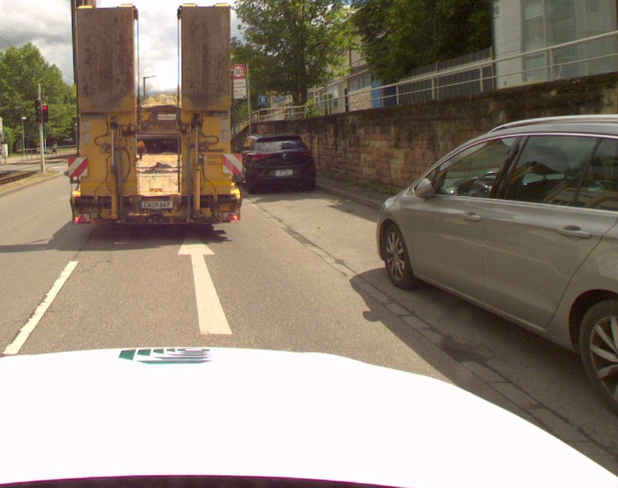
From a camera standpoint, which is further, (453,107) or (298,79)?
(298,79)

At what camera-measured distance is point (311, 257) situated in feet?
23.9

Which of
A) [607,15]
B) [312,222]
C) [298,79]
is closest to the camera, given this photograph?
[312,222]

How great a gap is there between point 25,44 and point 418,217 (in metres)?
65.8

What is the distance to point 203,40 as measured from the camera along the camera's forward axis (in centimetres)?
773

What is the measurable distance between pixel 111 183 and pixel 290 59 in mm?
18130

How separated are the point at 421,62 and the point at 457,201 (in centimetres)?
1388

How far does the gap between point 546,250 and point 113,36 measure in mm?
6088

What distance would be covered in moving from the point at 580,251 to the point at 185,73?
5.69 meters

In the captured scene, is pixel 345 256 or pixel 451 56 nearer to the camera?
pixel 345 256

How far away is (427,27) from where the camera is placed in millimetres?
16466

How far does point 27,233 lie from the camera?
27.8ft

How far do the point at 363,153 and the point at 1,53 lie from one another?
59191mm

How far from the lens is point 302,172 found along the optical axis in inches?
584

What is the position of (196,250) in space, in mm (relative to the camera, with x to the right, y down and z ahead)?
(-1584, 122, 7785)

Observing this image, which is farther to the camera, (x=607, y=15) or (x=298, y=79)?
(x=298, y=79)

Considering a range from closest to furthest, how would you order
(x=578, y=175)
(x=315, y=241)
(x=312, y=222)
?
(x=578, y=175) < (x=315, y=241) < (x=312, y=222)

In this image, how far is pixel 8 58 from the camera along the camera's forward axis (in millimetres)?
55627

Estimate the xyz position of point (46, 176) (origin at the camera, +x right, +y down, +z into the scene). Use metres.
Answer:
(-10.72, -2.50, 21.25)

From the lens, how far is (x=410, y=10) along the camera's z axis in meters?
15.5

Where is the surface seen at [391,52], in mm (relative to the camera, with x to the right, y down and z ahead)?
(2412, -5747, 17617)

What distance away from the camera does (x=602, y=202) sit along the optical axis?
144 inches

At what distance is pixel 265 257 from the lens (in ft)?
24.0
